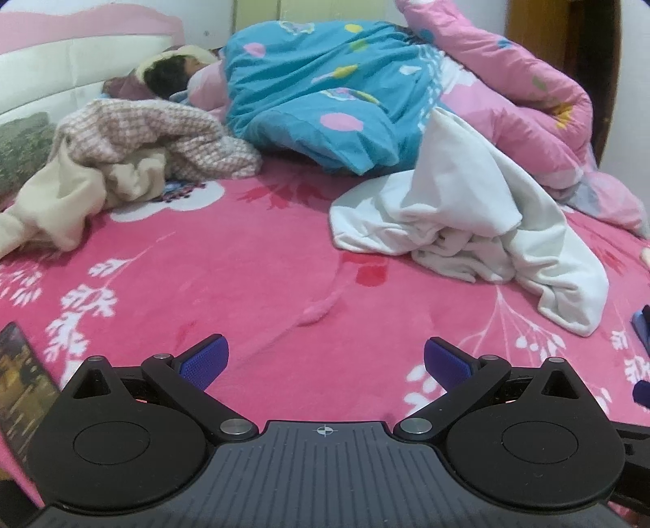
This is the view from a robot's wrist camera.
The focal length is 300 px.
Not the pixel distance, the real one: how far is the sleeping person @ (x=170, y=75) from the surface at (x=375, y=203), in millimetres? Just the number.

866

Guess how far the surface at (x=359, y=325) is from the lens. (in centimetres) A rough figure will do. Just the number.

24

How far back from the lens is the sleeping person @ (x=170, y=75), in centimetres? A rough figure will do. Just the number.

75

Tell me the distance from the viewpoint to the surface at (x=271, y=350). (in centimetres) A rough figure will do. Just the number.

21

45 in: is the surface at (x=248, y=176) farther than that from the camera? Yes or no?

No

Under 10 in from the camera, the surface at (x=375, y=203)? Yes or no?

No

